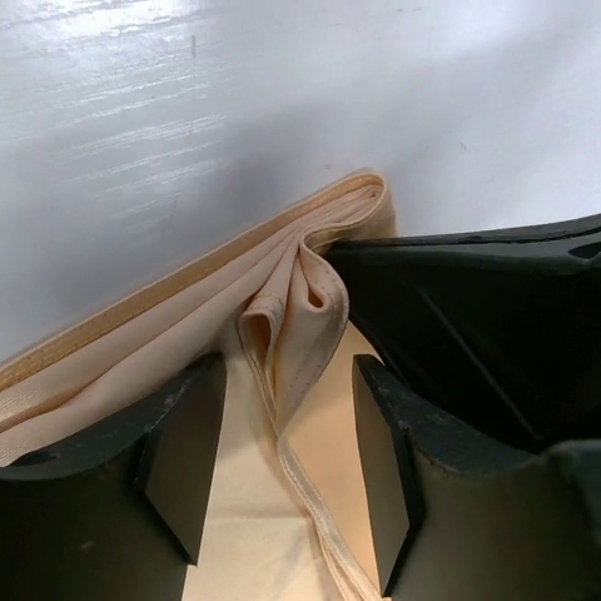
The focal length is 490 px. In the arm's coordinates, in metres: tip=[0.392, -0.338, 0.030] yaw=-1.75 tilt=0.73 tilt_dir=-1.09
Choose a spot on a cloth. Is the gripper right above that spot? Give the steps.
Cloth: at (262, 299)
Spot straight below the gripper: (287, 360)
Error right in the picture ≈ -0.006 m
Error up in the picture ≈ 0.021 m
Picture right, in the arm's axes = (cos(yaw), sin(yaw)) = (cos(-1.75), sin(-1.75)) = (-0.178, -0.984)
Picture up, in the arm's axes = (-sin(yaw), cos(yaw)) = (0.984, -0.178)
Move = error right × picture right + error up × picture up = -0.006 × (-0.178, -0.984) + 0.021 × (0.984, -0.178) = (0.022, 0.002) m
New position = tip + move = (0.392, -0.338) + (0.022, 0.002) = (0.414, -0.336) m
Distance to move = √(0.022² + 0.002²) = 0.022 m
Lined up (within 0.02 m)? 0.022 ≥ 0.02, so no
